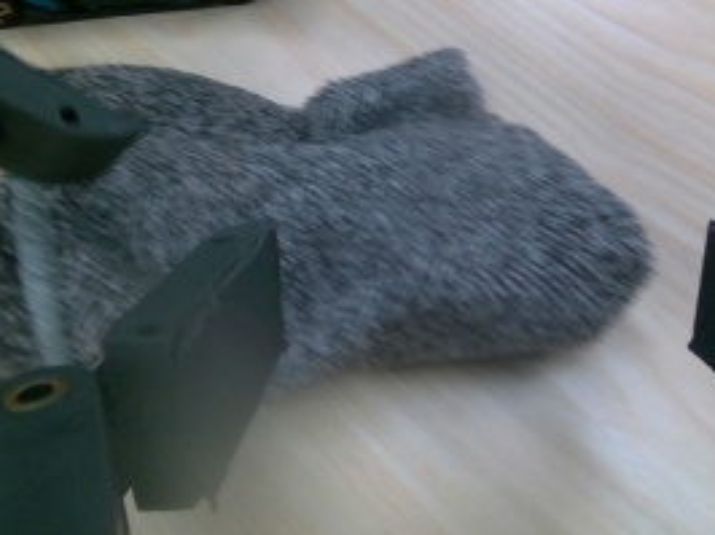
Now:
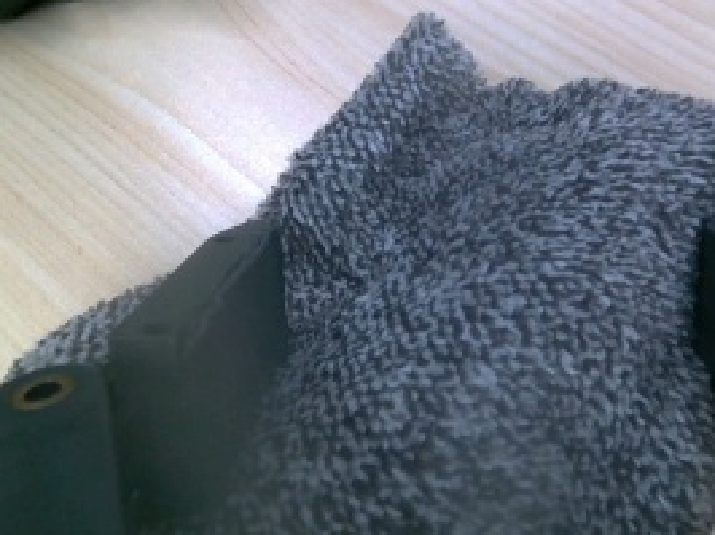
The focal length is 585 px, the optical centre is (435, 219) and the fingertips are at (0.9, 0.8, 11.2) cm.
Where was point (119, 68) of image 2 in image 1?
[196, 59]
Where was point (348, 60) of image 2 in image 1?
[354, 67]
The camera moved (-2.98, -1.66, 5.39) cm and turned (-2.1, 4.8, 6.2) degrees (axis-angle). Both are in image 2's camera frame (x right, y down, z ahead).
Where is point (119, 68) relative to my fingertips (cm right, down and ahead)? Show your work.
In image 1: (196, 59)
Lens distortion: small
Corrected for the turn = (196, 59) rotated by (2.1, -4.8, -6.2) degrees = (116, 60)
Shift in y = 60 - 68 = -8 px, too small to triangulate
Estimated depth ≈ 14.6 cm
Right of the camera = (x - centre x) · depth / focal length = (119 - 435) · 14.6 / 585 = -7.9 cm
Down from the camera = (y - centre y) · depth / focal length = (68 - 219) · 14.6 / 585 = -3.8 cm
Offset = (right, down, depth) - fingertips = (-7.9, -3.8, 14.6) - (0.9, 0.8, 11.2) = (-8.8, -4.6, 3.4) cm
Between the fingers? no
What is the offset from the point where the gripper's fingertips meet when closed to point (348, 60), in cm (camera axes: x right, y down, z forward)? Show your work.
In image 1: (354, 67)
Lens distortion: small
Corrected for the turn = (354, 67) rotated by (2.1, -4.8, -6.2) degrees = (285, 54)
Shift in x = 285 - 348 = -63 px
Pixels from centre = 285 - 435 = -150 px
Depth = (focal length · move right - pixels from centre · move ahead) / shift = (585 · (-2.98) - (-150) · 5.39) / (-63) = (-1743.3 - (-808.5)) / (-63) = -934.8 / (-63) = 14.8 cm
Right of the camera = (x - centre x) · depth / focal length = (348 - 435) · 14.8 / 585 = -2.2 cm
Down from the camera = (y - centre y) · depth / focal length = (60 - 219) · 14.8 / 585 = -4.0 cm
Offset = (right, down, depth) - fingertips = (-2.2, -4.0, 14.8) - (0.9, 0.8, 11.2) = (-3.1, -4.8, 3.6) cm
Between the fingers? no
